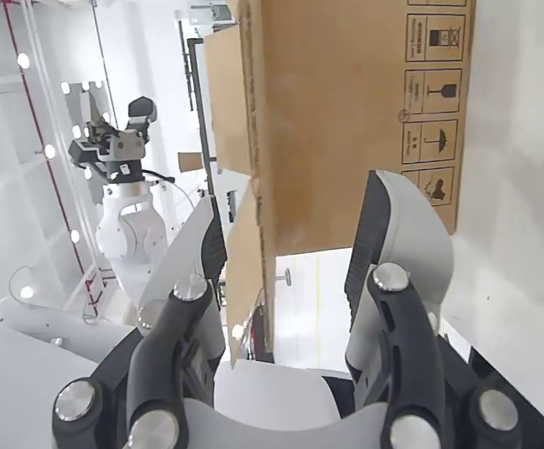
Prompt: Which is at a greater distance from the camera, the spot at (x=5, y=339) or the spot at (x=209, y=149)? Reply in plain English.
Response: Of the spot at (x=5, y=339) and the spot at (x=209, y=149), the one sitting further away is the spot at (x=209, y=149).

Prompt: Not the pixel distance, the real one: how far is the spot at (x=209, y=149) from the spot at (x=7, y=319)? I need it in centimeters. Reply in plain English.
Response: distance from the spot at (x=209, y=149) to the spot at (x=7, y=319) is roughly 67.2 centimeters

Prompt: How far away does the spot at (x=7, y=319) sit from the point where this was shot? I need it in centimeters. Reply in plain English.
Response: Seen from the camera, the spot at (x=7, y=319) lies at a depth of 63.4 centimeters.

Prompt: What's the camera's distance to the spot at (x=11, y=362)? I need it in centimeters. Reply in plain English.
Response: From the lens, the spot at (x=11, y=362) is about 44.5 centimeters away.

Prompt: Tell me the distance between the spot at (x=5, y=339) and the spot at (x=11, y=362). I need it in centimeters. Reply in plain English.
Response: A straight line from the spot at (x=5, y=339) to the spot at (x=11, y=362) would be 3.8 centimeters long.

